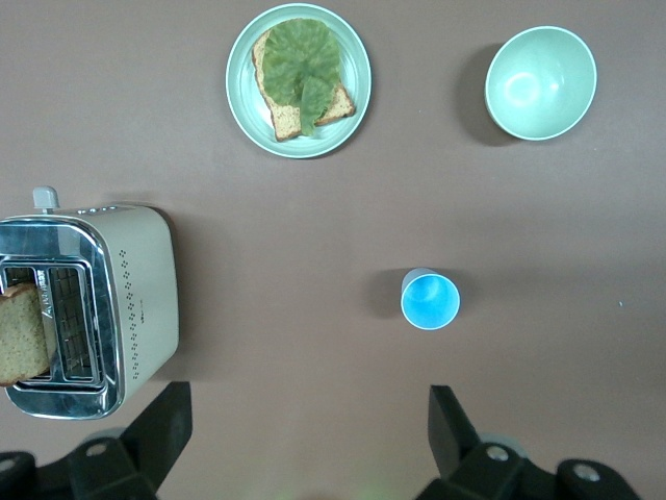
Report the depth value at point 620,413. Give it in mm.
638 mm.
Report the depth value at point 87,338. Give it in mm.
469 mm.
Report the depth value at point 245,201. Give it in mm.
604 mm.
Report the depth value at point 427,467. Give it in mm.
675 mm.
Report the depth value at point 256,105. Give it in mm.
563 mm.
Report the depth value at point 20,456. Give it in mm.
106 mm.
